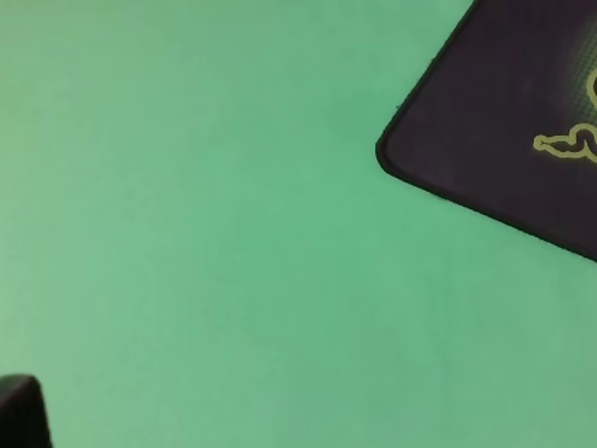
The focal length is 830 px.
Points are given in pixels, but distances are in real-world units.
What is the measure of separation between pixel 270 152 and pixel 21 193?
0.132 m

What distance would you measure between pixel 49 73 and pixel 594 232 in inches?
12.46

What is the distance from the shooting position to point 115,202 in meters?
0.440

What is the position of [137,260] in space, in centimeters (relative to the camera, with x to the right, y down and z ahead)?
(-7.9, 1.8, 41.9)

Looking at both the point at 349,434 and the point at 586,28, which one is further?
the point at 586,28

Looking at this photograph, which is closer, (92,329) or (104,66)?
(92,329)

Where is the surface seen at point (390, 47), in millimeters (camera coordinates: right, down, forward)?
(53, -101, 471)

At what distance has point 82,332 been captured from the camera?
403 millimetres

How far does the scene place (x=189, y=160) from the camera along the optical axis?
447 mm

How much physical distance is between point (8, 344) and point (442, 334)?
0.669 ft

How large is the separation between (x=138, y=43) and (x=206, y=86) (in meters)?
0.057

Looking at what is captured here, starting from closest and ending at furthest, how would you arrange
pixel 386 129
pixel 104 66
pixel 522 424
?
pixel 522 424 < pixel 386 129 < pixel 104 66

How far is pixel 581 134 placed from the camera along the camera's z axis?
0.418 m

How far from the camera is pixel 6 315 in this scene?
0.414 metres

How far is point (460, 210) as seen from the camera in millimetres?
408

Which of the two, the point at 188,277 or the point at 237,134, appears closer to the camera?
the point at 188,277

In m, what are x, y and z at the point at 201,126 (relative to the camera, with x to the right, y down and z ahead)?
(-0.053, -0.053, 0.459)

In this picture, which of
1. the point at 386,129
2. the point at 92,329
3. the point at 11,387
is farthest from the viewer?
the point at 386,129

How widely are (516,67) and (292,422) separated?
0.743 ft

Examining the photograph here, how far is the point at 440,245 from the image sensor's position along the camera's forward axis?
1.311 ft

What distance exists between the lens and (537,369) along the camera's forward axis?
0.361 metres

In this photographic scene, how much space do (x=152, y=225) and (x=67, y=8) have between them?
17.4 centimetres

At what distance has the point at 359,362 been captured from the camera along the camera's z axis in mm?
374
